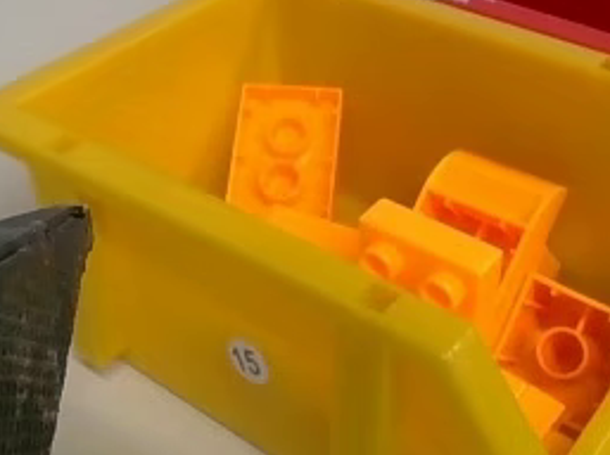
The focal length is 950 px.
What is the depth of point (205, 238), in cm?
18.3
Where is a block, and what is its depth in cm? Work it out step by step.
Position in the image: (286, 122)
Endpoints: (233, 144), (335, 155)
Size in pixels = sqrt((335 - 233)**2 + (155 - 144)**2) = 103 px
Actual size ~ 3.0 cm
Distance from the camera = focal length * actual size / size in pixels = 950 * 3.0 / 103 = 27.7 cm
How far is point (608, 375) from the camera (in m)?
0.22
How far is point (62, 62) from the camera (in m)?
0.24
